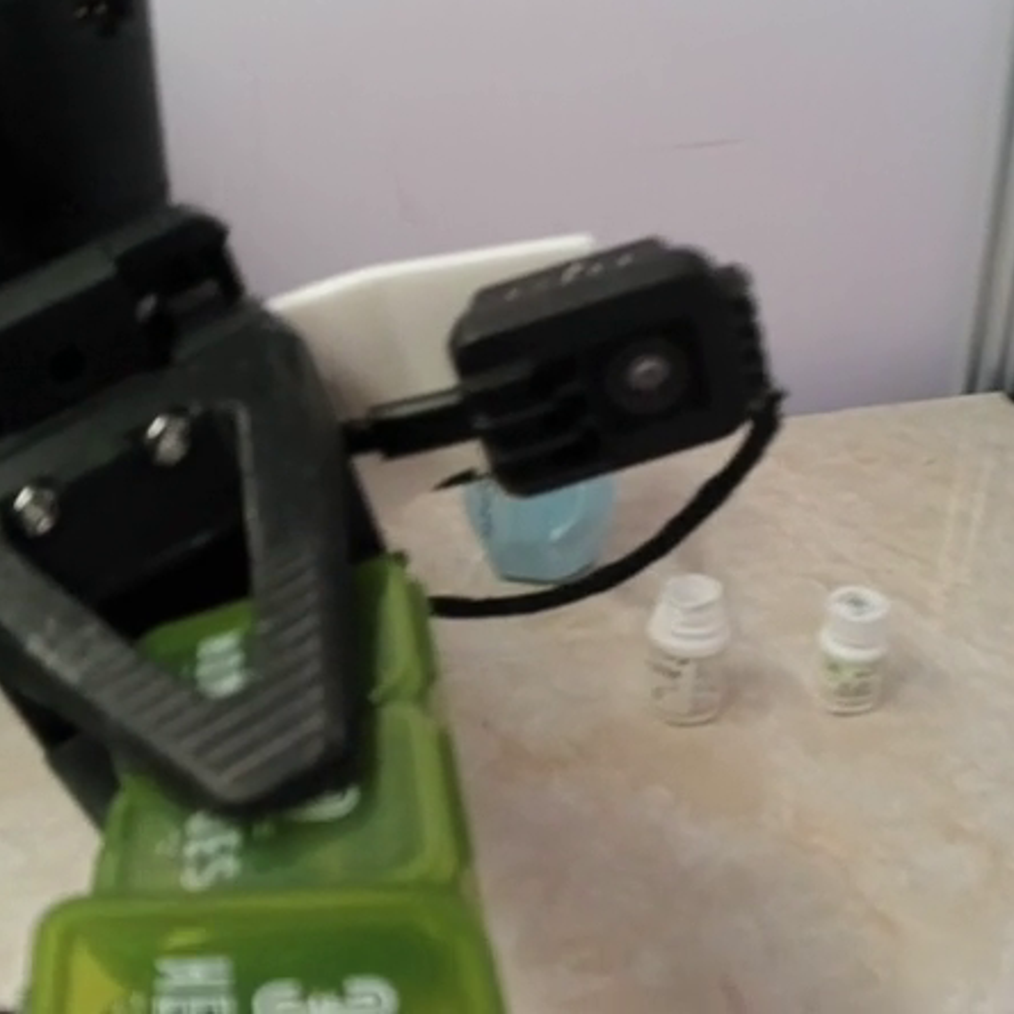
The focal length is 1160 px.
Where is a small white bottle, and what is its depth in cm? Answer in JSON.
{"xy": [852, 631], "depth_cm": 47.3}
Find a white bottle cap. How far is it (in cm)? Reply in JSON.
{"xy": [690, 620], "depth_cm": 46.6}
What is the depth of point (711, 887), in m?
0.400
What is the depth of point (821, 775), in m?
0.454
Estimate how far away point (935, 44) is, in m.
0.754
